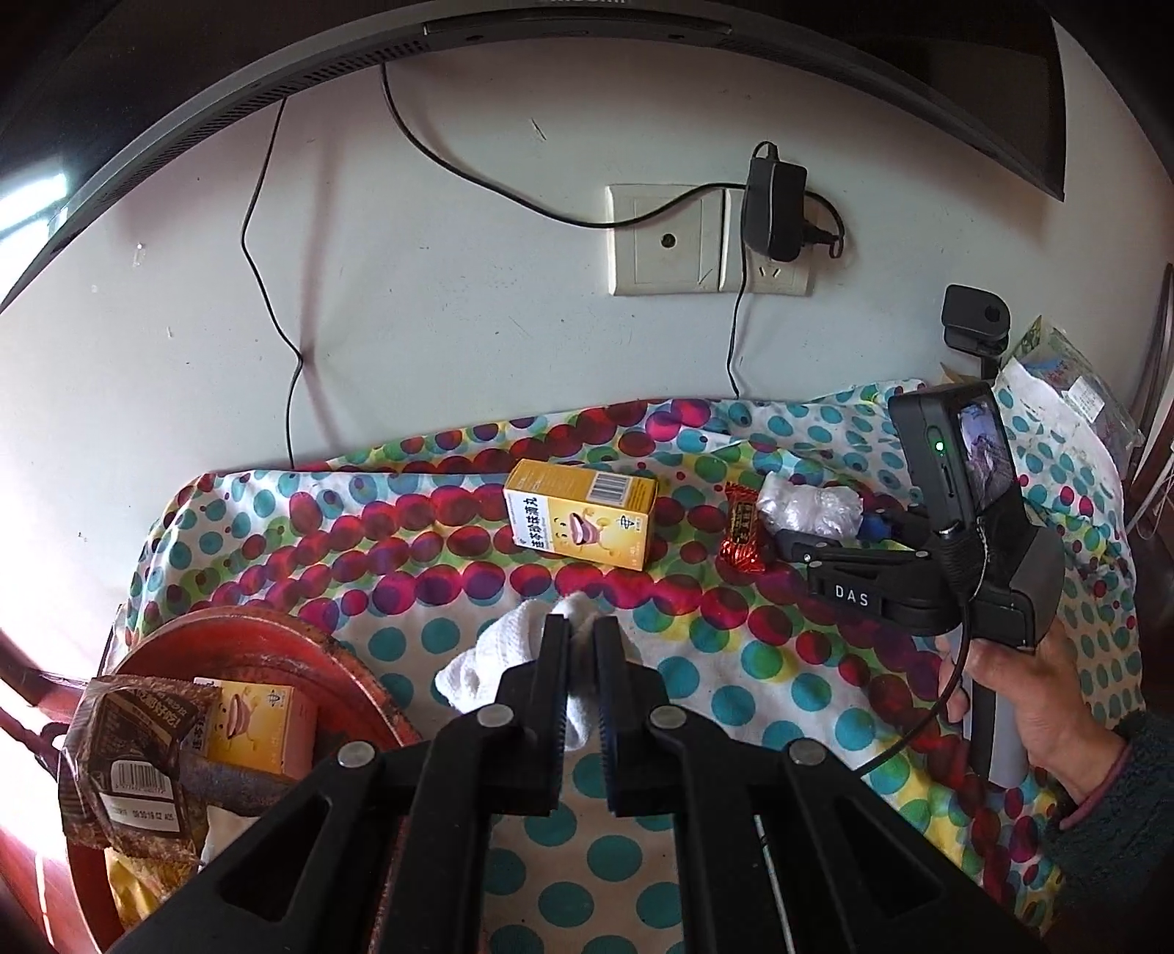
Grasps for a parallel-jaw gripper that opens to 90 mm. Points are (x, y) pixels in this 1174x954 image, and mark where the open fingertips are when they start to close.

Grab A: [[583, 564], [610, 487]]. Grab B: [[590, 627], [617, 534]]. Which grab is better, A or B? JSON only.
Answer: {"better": "A", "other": "finger_hits_object"}

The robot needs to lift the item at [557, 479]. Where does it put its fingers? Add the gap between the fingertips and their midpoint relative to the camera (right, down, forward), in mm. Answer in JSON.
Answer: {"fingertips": [[637, 569], [659, 500]], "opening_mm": 59, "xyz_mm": [43, 17, 274]}

